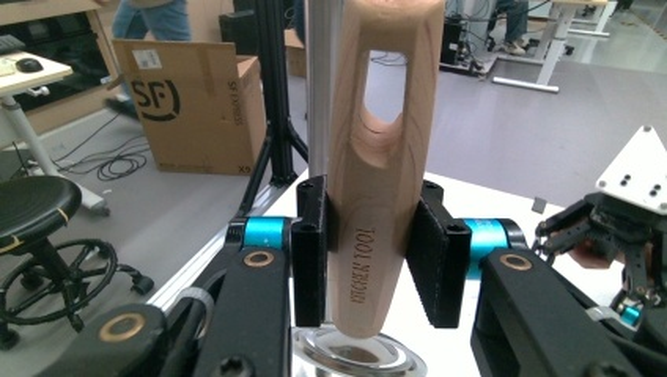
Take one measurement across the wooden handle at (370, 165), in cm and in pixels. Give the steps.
Physical size: about 2.3 cm
Edge pixels: (329, 161), (423, 171)
Size in pixels = sqrt((423 - 329)^2 + (171 - 161)^2) = 95 px
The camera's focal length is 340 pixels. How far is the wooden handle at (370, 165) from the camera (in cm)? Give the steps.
Distance = focal length * physical size / size in pixels = 340 * 2.3 / 95 = 8.2 cm
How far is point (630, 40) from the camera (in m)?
3.898
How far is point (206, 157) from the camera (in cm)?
171.9
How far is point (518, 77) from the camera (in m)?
2.919
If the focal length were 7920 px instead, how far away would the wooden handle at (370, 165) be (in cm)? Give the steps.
Distance = focal length * physical size / size in pixels = 7920 * 2.3 / 95 = 191.7 cm
